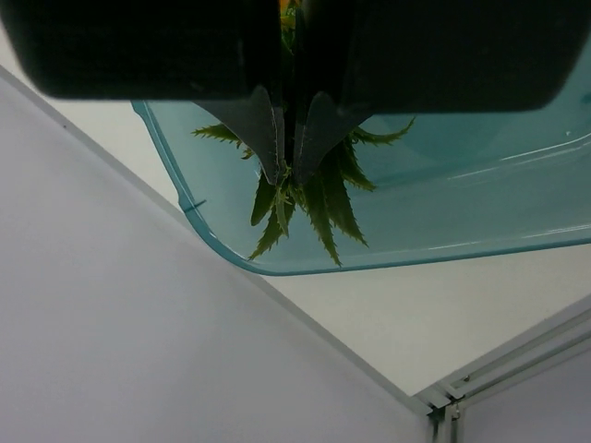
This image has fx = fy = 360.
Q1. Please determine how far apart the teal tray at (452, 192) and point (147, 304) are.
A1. 12.0 in

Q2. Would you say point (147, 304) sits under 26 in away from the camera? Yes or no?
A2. Yes

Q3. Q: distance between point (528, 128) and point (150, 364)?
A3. 14.4 in

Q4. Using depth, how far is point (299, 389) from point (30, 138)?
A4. 16.9 in

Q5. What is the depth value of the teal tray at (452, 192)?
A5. 11.1 in

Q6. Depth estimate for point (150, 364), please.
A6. 12.9 in

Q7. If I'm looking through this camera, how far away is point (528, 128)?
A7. 10.1 in

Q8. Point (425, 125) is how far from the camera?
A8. 11.2 in

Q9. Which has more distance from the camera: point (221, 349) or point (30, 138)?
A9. Point (30, 138)

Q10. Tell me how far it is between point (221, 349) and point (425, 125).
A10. 11.3 in

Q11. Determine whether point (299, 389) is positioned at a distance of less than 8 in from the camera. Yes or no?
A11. No

